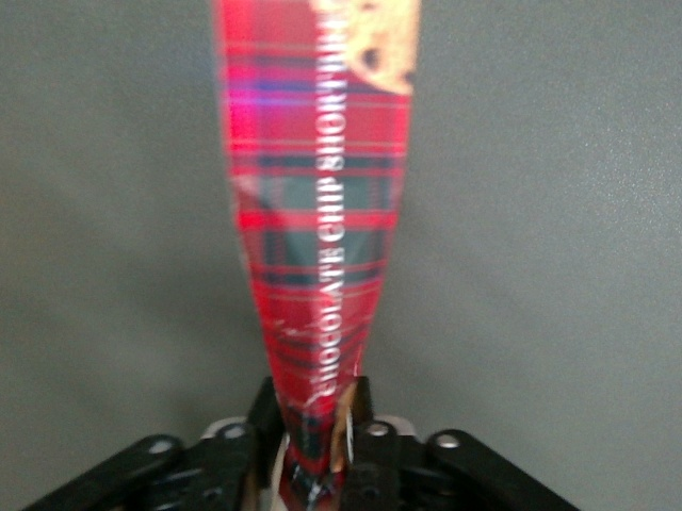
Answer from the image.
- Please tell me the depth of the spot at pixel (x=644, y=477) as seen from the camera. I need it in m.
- Its depth is about 0.209 meters.
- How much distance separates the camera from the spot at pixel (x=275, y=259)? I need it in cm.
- The camera is 11.3 centimeters from the spot at pixel (x=275, y=259).
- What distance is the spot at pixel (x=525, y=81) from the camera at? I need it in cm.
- Approximately 15.0 centimeters.
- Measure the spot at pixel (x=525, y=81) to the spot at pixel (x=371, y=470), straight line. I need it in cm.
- Approximately 14.0 centimeters.
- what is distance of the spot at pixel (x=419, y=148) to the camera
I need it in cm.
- Maybe 15.7 centimeters.
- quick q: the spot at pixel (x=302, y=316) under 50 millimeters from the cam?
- No.
